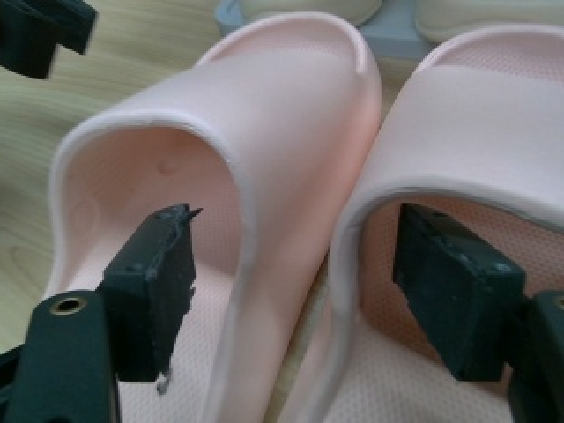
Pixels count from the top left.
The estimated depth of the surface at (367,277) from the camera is 14.4 cm.
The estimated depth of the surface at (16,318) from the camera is 17.3 cm.
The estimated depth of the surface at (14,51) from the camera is 13.5 cm.
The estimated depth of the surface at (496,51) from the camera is 15.6 cm.
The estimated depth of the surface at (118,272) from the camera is 6.9 cm.
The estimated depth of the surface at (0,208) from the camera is 21.5 cm.
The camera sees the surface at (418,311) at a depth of 9.2 cm.
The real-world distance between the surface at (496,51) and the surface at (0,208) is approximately 26.4 cm.
